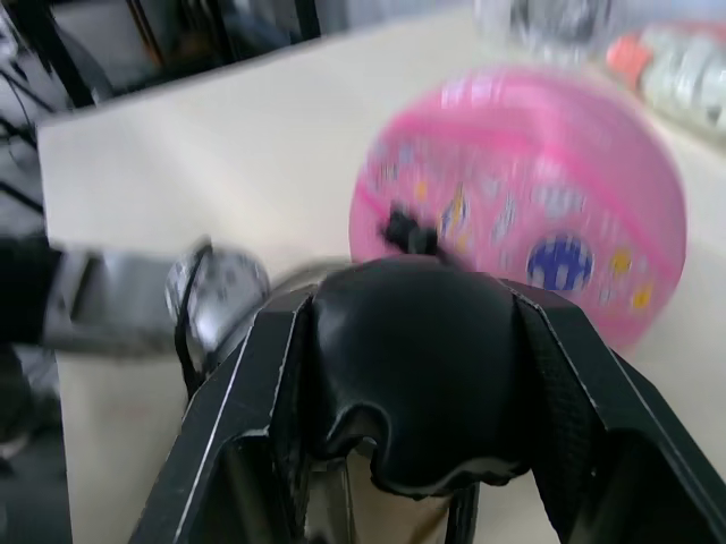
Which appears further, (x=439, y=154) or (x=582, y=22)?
(x=582, y=22)

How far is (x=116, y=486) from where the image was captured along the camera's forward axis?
0.849 ft

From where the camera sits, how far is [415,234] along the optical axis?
7.74 inches

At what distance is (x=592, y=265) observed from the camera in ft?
0.63

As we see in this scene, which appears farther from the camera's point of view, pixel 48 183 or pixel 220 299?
pixel 48 183

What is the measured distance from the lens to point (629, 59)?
1.727 feet

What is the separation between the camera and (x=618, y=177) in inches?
7.60

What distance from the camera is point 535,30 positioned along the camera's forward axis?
0.64 metres

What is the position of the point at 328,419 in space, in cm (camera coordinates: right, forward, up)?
(-0.5, 6.5, -2.2)

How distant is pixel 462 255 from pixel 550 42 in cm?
56.0

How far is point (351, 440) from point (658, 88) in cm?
57.8

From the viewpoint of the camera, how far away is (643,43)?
52.2 centimetres

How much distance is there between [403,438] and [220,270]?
20.7cm

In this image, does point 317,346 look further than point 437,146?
No

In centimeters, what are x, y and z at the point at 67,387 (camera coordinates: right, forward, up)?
(-20.9, 31.1, -8.4)

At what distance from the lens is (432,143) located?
220 millimetres

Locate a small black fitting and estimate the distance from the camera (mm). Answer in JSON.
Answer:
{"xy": [408, 234], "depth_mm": 198}
